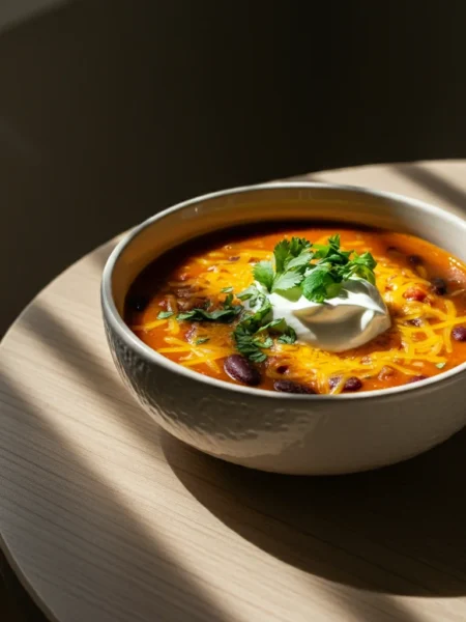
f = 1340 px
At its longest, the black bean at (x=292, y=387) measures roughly 1.6cm.
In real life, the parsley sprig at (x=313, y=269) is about 5.2cm long.
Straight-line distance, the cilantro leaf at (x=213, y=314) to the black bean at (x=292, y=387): 5.8cm.
